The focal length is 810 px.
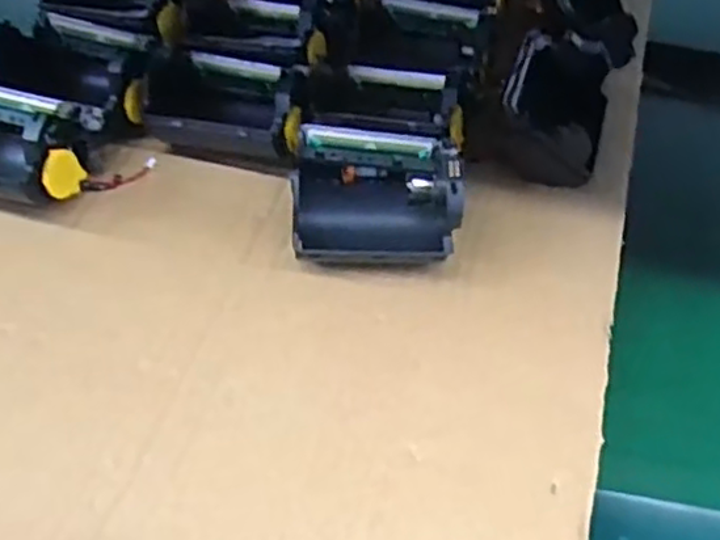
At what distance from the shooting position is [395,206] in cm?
35.6

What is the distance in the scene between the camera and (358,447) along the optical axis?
28.8 centimetres

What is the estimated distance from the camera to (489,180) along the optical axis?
0.384 meters

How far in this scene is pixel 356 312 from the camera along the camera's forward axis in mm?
327

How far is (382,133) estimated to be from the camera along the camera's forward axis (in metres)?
0.348

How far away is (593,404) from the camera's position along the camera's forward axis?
1.001 ft

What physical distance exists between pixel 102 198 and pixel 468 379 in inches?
6.95

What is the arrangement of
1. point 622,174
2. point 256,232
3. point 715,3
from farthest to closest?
point 715,3 → point 622,174 → point 256,232

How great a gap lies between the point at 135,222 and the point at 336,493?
151mm

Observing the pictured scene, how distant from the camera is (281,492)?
27.5cm

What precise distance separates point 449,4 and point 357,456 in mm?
254

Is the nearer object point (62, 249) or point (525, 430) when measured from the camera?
point (525, 430)

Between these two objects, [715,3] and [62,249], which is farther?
[715,3]

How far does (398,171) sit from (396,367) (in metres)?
0.090

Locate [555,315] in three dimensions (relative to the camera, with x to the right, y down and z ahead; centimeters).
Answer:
(8.1, 1.9, 33.0)

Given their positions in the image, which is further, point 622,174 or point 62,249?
point 622,174

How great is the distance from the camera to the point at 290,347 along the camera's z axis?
0.316m

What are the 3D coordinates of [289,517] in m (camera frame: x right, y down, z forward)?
(-0.023, 0.082, 0.270)

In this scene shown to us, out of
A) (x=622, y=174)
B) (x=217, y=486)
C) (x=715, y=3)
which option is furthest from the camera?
(x=715, y=3)

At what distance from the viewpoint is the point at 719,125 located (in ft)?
1.753

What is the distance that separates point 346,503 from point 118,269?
13.8 cm

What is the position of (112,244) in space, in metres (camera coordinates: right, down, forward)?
(-0.103, -0.011, 0.343)
